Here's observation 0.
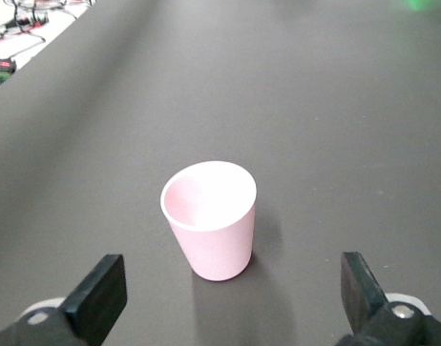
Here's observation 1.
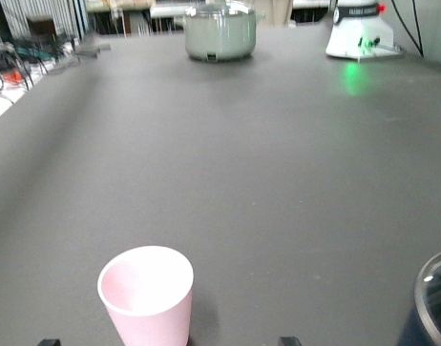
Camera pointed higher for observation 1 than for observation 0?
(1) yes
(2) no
1
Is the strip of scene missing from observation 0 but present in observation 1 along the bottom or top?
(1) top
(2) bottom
1
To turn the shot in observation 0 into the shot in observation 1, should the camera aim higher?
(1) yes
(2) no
1
